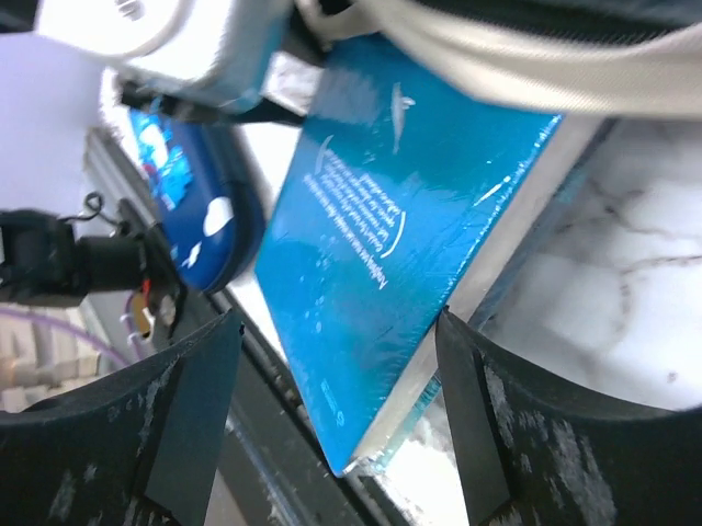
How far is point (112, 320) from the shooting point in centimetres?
60.5

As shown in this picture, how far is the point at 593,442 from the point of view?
1.94 inches

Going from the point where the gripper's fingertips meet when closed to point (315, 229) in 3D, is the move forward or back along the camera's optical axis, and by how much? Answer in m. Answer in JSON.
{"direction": "forward", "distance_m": 0.067}

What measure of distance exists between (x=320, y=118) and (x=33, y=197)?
0.64 meters

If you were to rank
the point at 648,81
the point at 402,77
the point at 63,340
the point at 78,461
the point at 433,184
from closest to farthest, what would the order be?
the point at 78,461 → the point at 648,81 → the point at 433,184 → the point at 402,77 → the point at 63,340

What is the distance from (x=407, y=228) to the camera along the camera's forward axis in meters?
0.16

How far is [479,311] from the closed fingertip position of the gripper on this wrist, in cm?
5.2

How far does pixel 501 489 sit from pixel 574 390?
0.91 inches

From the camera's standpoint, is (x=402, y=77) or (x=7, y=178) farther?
(x=7, y=178)

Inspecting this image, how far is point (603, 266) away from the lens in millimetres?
158

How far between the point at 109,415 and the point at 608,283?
0.529ft

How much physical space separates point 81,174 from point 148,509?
0.73 metres

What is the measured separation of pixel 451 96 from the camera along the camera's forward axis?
14.7cm

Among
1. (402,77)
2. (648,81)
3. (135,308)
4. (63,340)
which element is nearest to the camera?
(648,81)

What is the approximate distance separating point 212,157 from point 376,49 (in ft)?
0.53

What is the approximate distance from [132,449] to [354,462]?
0.397 ft

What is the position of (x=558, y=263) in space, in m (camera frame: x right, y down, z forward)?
(0.081, -0.001, 0.170)

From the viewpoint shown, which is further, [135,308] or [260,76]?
[135,308]

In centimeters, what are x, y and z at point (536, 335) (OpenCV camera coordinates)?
(7.6, 2.9, 17.8)

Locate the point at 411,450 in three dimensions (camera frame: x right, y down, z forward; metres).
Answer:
(0.031, 0.100, 0.230)

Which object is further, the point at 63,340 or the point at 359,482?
the point at 63,340

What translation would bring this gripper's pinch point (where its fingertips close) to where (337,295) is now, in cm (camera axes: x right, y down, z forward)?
(-0.1, -0.6, 4.5)

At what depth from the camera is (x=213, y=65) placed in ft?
0.30

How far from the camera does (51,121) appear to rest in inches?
23.80

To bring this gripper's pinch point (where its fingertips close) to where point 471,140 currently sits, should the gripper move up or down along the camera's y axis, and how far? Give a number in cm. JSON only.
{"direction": "up", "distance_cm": 6.0}

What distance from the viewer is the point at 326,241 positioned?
206 mm

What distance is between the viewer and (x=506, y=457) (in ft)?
0.25
